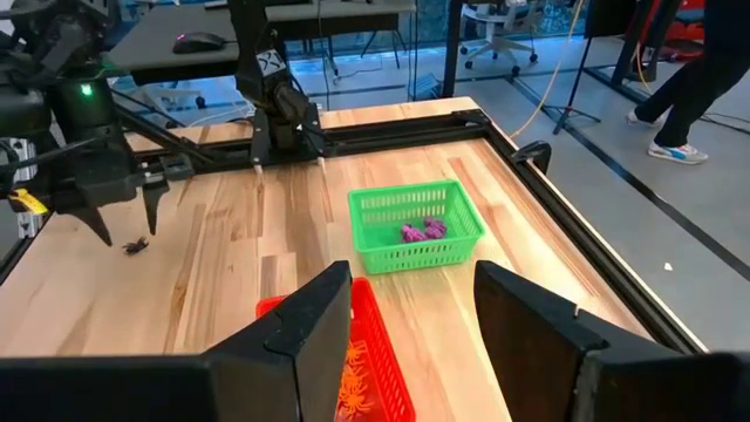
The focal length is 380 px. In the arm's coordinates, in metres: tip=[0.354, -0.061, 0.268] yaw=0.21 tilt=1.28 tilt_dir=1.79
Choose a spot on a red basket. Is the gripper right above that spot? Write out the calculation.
Red basket: at (366, 333)
Going straight down, the gripper lands: below the picture
Error right in the picture ≈ -0.033 m
Error up in the picture ≈ 0.159 m
Picture right, in the arm's axes = (cos(yaw), sin(yaw)) = (cos(0.21), sin(0.21)) = (0.978, 0.208)
Picture up, in the arm's axes = (-sin(yaw), cos(yaw)) = (-0.208, 0.978)
Move = error right × picture right + error up × picture up = -0.033 × (0.978, 0.208) + 0.159 × (-0.208, 0.978) = (-0.065, 0.149) m
Goal = tip + move = (0.354, -0.061) + (-0.065, 0.149) = (0.289, 0.088) m
Length of the move = √((-0.065)² + 0.149²) = 0.163 m
Lined up (within 0.02 m)? 0.163 ≥ 0.02, so no
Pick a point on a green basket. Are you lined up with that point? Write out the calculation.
Green basket: at (383, 206)
Going straight down, the gripper lands: below the picture
Error right in the picture ≈ -0.016 m
Error up in the picture ≈ 0.343 m
Picture right, in the arm's axes = (cos(yaw), sin(yaw)) = (cos(0.21), sin(0.21)) = (0.978, 0.208)
Picture up, in the arm's axes = (-sin(yaw), cos(yaw)) = (-0.208, 0.978)
Move = error right × picture right + error up × picture up = -0.016 × (0.978, 0.208) + 0.343 × (-0.208, 0.978) = (-0.087, 0.332) m
Goal = tip + move = (0.354, -0.061) + (-0.087, 0.332) = (0.267, 0.271) m
Length of the move = √((-0.087)² + 0.332²) = 0.343 m
Lined up (within 0.02 m)? 0.343 ≥ 0.02, so no
